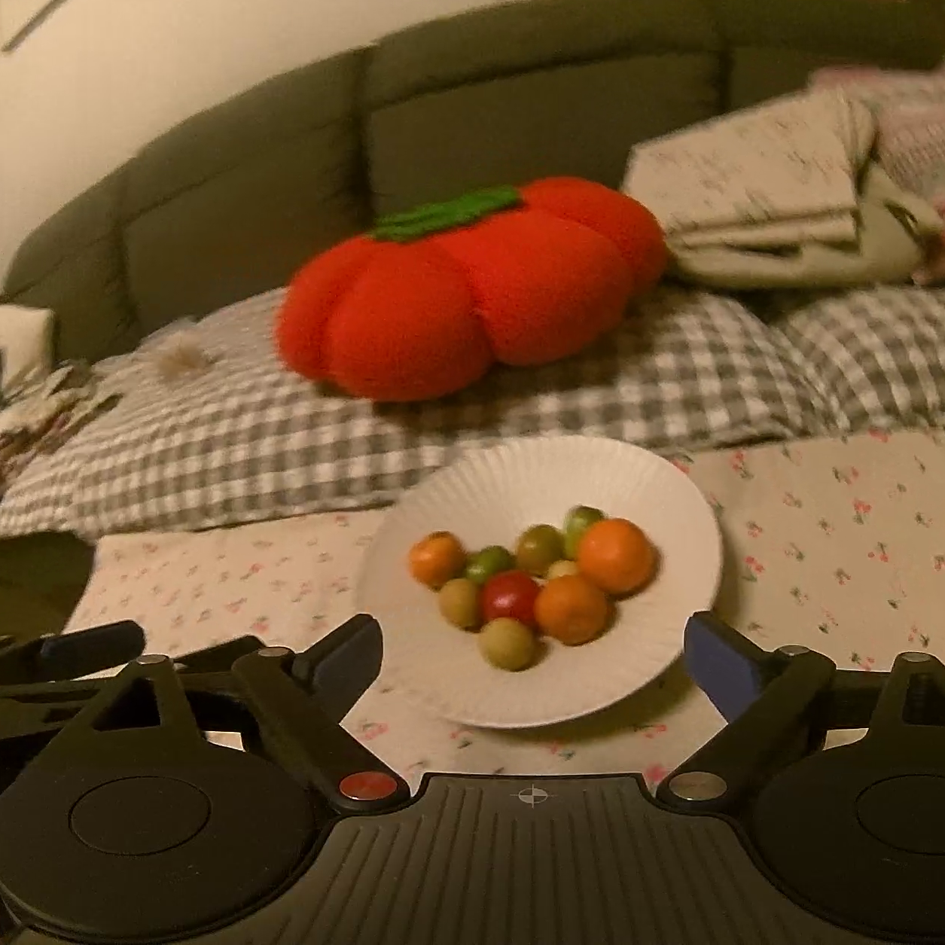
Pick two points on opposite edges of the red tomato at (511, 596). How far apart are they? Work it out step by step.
Actual span ≈ 3.0 cm
Edges: (481, 594), (535, 599)
Span in pixels = sqrt((535 - 481)^2 + (599 - 594)^2) = 54 px
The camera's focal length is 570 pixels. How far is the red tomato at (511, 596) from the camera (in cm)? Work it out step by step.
Distance from the camera = focal length * actual span / span in pixels = 570 * 3.0 / 54 = 31.7 cm
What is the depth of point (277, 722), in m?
0.068
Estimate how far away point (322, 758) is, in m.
0.061
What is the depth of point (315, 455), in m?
0.438
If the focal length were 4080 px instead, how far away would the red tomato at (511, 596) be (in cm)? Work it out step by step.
Distance from the camera = focal length * actual span / span in pixels = 4080 * 3.0 / 54 = 226.7 cm
